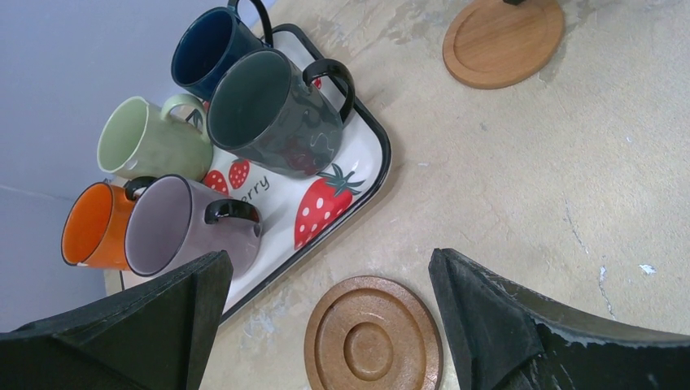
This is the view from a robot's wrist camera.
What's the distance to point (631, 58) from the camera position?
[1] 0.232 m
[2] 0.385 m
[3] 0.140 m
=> [1] 0.232 m
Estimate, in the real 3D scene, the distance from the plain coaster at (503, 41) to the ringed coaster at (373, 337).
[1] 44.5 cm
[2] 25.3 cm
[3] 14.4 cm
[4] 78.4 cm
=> [2] 25.3 cm
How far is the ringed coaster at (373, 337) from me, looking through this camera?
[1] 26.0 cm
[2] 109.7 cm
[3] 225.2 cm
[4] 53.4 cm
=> [1] 26.0 cm
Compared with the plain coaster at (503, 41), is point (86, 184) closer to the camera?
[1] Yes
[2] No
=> [2] No
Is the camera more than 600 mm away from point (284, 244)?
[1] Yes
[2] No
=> [2] No
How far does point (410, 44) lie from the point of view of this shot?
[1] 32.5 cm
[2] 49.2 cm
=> [1] 32.5 cm
